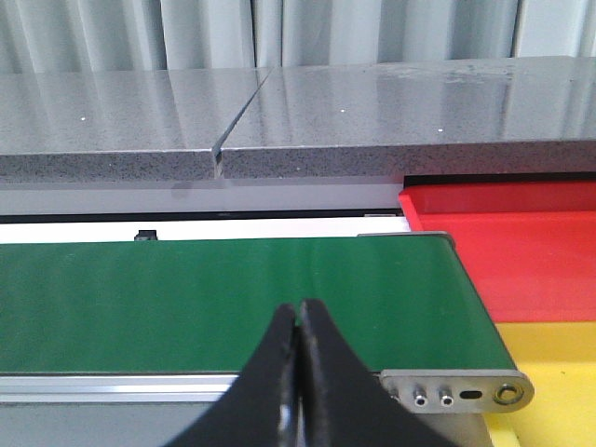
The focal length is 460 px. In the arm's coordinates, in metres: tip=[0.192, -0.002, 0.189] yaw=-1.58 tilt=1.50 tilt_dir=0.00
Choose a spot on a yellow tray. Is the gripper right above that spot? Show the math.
Yellow tray: pixel (555, 353)
Spot straight below the gripper: below the picture
Offset right in the picture ≈ 0.173 m
Offset up in the picture ≈ 0.173 m
Picture right, in the arm's axes = (cos(yaw), sin(yaw)) = (cos(-1.58), sin(-1.58)) = (-0.009, -1.000)
Picture up, in the arm's axes = (-sin(yaw), cos(yaw)) = (1.000, -0.009)
Move = offset right × picture right + offset up × picture up = 0.173 × (-0.009, -1.000) + 0.173 × (1.000, -0.009) = (0.171, -0.175) m
New position = tip + move = (0.192, -0.002) + (0.171, -0.175) = (0.363, -0.177) m
Distance to move = √(0.171² + (-0.175)²) = 0.245 m
Lined up (within 0.02 m)? 0.245 ≥ 0.02, so no
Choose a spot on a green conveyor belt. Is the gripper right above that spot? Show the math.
Green conveyor belt: pixel (147, 306)
Spot straight below the gripper: below the picture
Offset right in the picture ≈ -0.113 m
Offset up in the picture ≈ 0.165 m
Picture right, in the arm's axes = (cos(yaw), sin(yaw)) = (cos(-1.58), sin(-1.58)) = (-0.009, -1.000)
Picture up, in the arm's axes = (-sin(yaw), cos(yaw)) = (1.000, -0.009)
Move = offset right × picture right + offset up × picture up = -0.113 × (-0.009, -1.000) + 0.165 × (1.000, -0.009) = (0.166, 0.112) m
New position = tip + move = (0.192, -0.002) + (0.166, 0.112) = (0.358, 0.110) m
Distance to move = √(0.166² + 0.112²) = 0.200 m
Lined up (within 0.02 m)? 0.200 ≥ 0.02, so no
